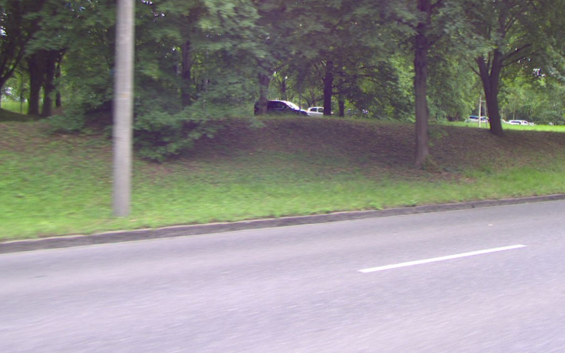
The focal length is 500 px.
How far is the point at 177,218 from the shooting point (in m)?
8.16

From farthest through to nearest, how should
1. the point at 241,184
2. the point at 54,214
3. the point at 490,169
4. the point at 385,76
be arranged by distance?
the point at 385,76, the point at 490,169, the point at 241,184, the point at 54,214

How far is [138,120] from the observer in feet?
39.5

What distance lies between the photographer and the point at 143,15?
13.1 metres

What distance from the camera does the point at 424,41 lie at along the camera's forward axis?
595 inches

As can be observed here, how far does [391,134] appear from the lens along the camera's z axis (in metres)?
18.9

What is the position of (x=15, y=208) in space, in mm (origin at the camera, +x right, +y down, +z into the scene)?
(-4564, 517, 8498)

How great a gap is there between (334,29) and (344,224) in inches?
376

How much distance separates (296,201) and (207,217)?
197cm

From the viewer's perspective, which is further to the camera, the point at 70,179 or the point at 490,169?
the point at 490,169

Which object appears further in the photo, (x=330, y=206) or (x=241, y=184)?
(x=241, y=184)

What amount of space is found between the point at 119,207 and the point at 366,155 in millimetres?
9548

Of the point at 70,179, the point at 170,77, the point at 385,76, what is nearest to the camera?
the point at 70,179

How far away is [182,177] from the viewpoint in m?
11.6

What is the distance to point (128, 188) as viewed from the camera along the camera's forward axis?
8436 mm

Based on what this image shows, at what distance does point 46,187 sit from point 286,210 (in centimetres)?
477

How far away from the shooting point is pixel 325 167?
46.7 ft

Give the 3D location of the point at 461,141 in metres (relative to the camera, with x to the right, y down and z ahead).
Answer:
(7.13, -1.38, 20.26)

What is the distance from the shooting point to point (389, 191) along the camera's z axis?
11.3m

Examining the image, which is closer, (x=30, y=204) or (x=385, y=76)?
(x=30, y=204)

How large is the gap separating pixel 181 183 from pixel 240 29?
12.8 ft

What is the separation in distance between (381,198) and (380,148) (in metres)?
6.80

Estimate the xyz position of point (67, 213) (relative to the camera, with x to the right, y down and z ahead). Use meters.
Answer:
(-3.65, 0.60, 8.49)
